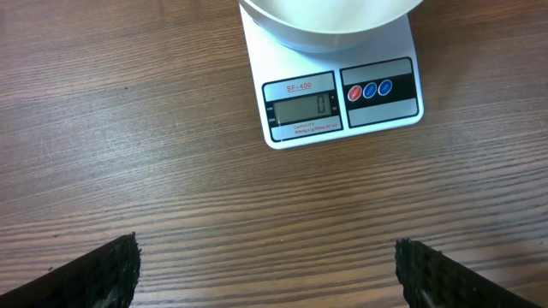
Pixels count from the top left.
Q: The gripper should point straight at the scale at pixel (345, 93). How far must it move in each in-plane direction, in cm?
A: right 6.6, then up 1.0
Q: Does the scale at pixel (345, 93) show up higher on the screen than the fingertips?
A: yes
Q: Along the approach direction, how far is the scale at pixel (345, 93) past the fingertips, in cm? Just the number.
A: 18.5
